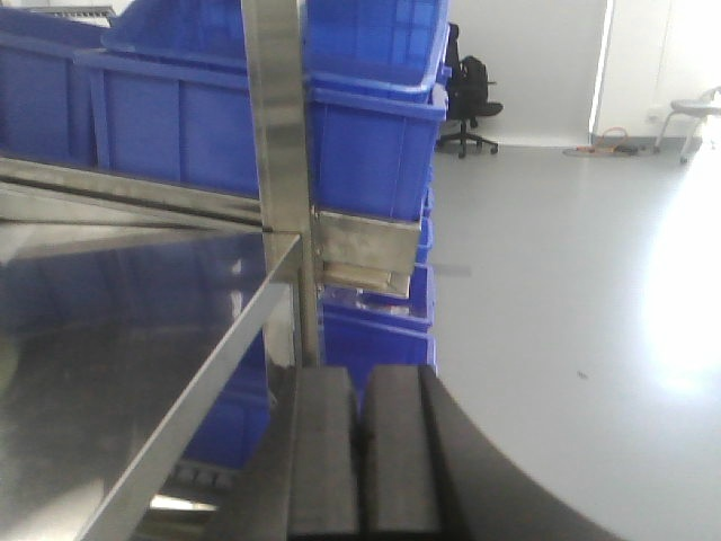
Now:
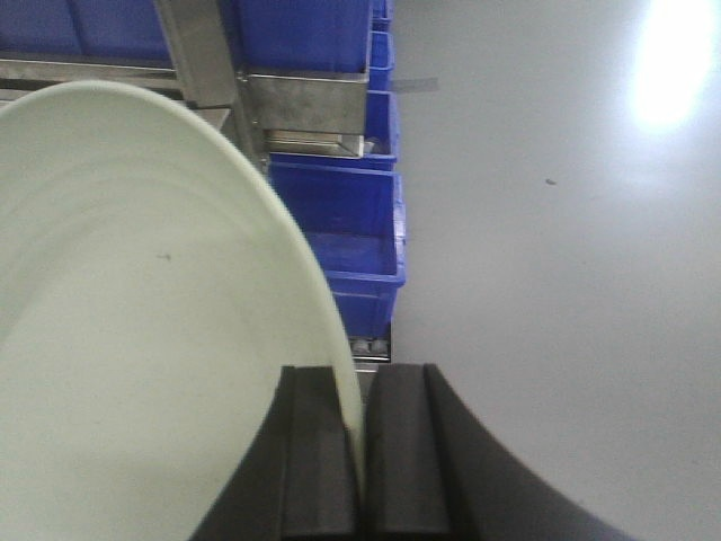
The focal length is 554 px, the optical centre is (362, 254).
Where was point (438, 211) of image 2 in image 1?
[466, 388]
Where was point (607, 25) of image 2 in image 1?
[635, 240]
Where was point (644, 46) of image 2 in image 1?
[672, 262]
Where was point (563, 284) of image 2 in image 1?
[596, 482]
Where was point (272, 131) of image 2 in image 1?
[330, 264]
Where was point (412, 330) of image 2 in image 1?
hidden
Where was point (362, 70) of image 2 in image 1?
[416, 220]
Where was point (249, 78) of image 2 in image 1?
[319, 214]
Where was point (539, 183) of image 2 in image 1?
[569, 374]
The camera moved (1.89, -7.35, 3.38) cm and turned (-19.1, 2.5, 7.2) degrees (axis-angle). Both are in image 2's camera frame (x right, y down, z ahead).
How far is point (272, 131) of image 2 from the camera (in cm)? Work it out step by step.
Match in image 1: (330, 264)
Lens distortion: small
With the camera's turn undone = (330, 264) rotated by (19.1, -2.5, -7.2) degrees = (293, 79)
Shift in y = 79 − 131 = -52 px
Pixels from centre = 79 − 254 = -175 px
Depth = (focal length × move down − pixels from centre × move ahead) ÷ shift = (554 × (-7.35) − (-175) × 3.38) ÷ (-52) = (-4071.9 − (-591.5)) ÷ (-52) = -3480.4 ÷ (-52) = 66.9 cm
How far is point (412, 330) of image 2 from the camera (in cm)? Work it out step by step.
Match in image 1: hidden, so can't triangulate
Depth ≈ 137.1 cm
